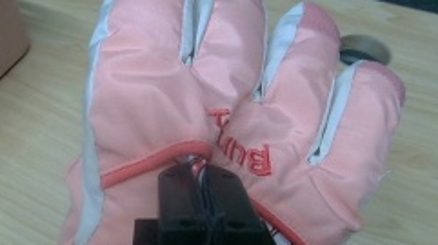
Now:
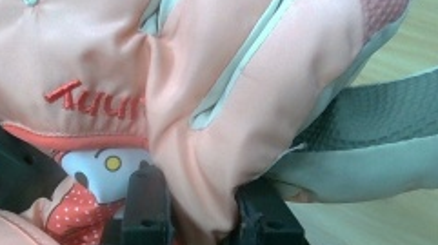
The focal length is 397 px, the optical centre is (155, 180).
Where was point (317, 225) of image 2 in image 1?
hidden
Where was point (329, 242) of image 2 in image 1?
hidden
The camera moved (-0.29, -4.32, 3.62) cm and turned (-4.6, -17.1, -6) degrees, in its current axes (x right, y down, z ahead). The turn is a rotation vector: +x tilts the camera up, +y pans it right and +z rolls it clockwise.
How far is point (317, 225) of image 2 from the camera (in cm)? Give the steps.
In image 1: hidden, so can't triangulate
Estimated depth ≈ 23.6 cm
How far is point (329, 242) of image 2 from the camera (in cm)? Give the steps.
In image 1: hidden, so can't triangulate
Estimated depth ≈ 22.9 cm
